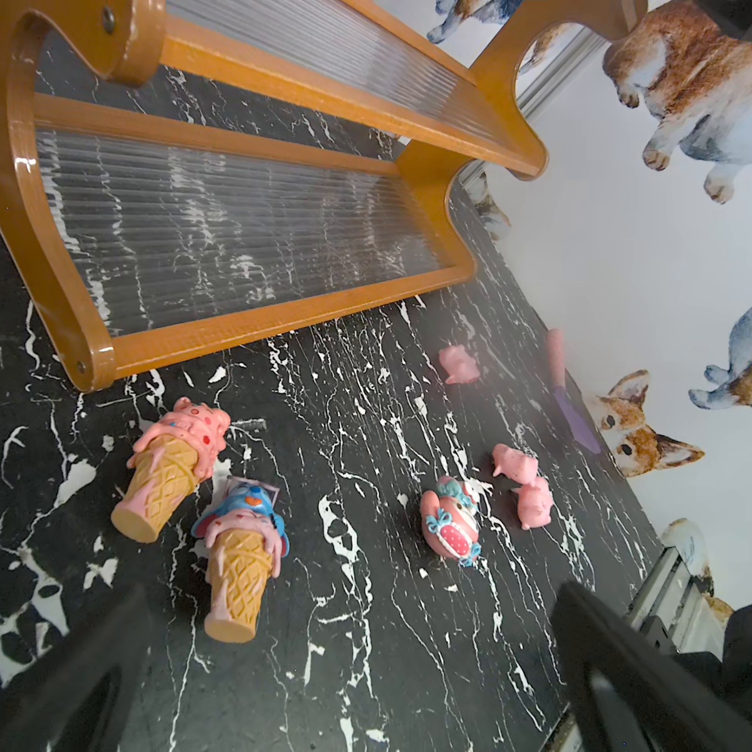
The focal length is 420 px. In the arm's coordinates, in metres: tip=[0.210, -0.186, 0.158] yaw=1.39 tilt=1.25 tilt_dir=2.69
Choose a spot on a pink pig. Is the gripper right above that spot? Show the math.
Pink pig: at (514, 463)
Where the gripper would land: (144, 668)
Gap right in the image ≈ 0.295 m
Gap up in the image ≈ 0.172 m
Image right, in the arm's axes = (cos(yaw), sin(yaw)) = (cos(1.39), sin(1.39)) = (0.180, 0.984)
Image up, in the arm's axes = (-sin(yaw), cos(yaw)) = (-0.984, 0.180)
Move = gap right × image right + gap up × image up = 0.295 × (0.180, 0.984) + 0.172 × (-0.984, 0.180) = (-0.116, 0.321) m
New position = tip + move = (0.210, -0.186) + (-0.116, 0.321) = (0.094, 0.135) m
Length of the move = √((-0.116)² + 0.321²) = 0.341 m
Lined up (within 0.02 m)? 0.341 ≥ 0.02, so no
